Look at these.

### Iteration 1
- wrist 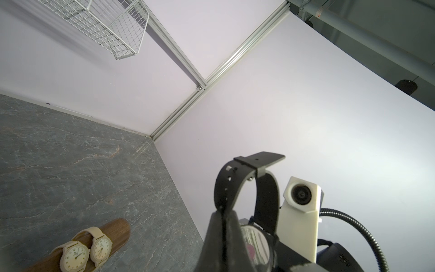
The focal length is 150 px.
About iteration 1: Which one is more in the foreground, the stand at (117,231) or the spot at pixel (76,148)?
The stand at (117,231)

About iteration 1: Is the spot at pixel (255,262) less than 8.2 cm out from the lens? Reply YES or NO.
NO


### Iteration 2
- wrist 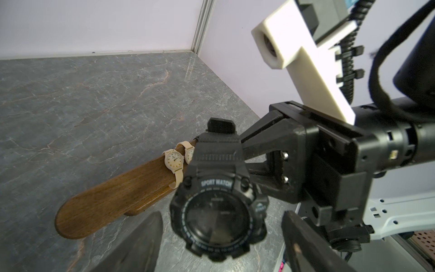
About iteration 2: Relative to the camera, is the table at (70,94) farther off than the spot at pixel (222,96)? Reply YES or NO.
NO

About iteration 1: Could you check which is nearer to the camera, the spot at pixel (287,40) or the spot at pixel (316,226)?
The spot at pixel (316,226)

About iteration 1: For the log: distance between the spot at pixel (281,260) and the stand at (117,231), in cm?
Approximately 30.4 cm

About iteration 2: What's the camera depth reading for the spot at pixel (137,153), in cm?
Approximately 34.0 cm

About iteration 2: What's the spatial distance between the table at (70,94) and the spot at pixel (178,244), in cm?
Approximately 39.6 cm

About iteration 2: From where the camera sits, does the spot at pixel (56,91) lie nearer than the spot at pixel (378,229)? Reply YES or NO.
NO

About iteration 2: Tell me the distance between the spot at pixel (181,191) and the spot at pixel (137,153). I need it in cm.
Approximately 30.7 cm

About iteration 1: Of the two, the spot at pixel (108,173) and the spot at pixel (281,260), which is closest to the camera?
The spot at pixel (281,260)

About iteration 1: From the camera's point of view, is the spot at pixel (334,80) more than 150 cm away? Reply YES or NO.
NO

